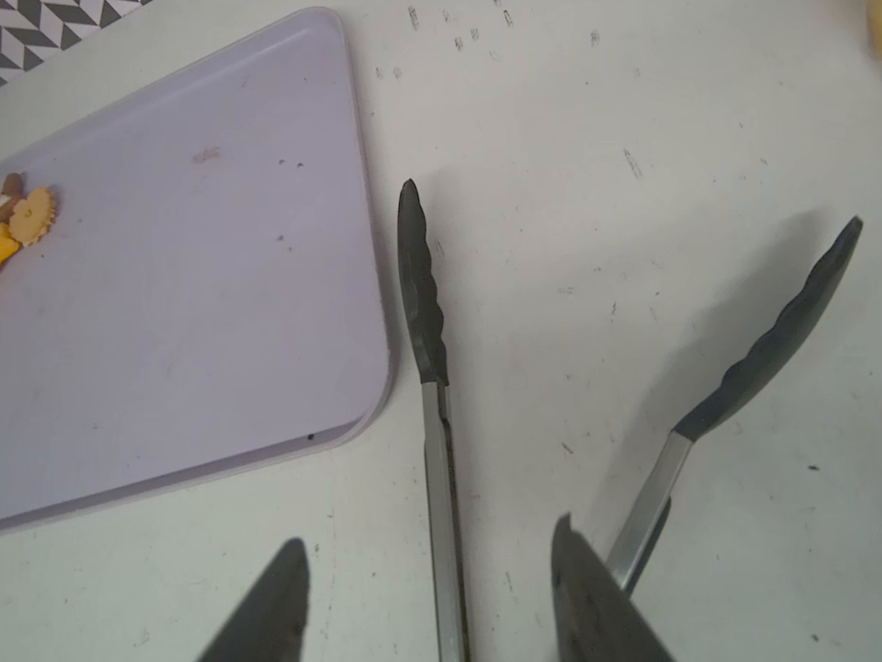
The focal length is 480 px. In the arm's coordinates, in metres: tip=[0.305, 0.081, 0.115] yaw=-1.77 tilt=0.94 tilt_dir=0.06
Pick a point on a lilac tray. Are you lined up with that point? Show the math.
Lilac tray: pixel (169, 349)
Spot straight below the gripper: (473, 535)
Offset right in the image ≈ -0.163 m
Offset up in the image ≈ 0.083 m
Image right, in the arm's axes = (cos(yaw), sin(yaw)) = (cos(-1.77), sin(-1.77)) = (-0.198, -0.980)
Image up, in the arm's axes = (-sin(yaw), cos(yaw)) = (0.980, -0.198)
Move = offset right × image right + offset up × image up = -0.163 × (-0.198, -0.980) + 0.083 × (0.980, -0.198) = (0.114, 0.143) m
Goal = tip + move = (0.305, 0.081) + (0.114, 0.143) = (0.419, 0.224) m
Distance to move = √(0.114² + 0.143²) = 0.183 m
Lined up (within 0.02 m)? 0.183 ≥ 0.02, so no
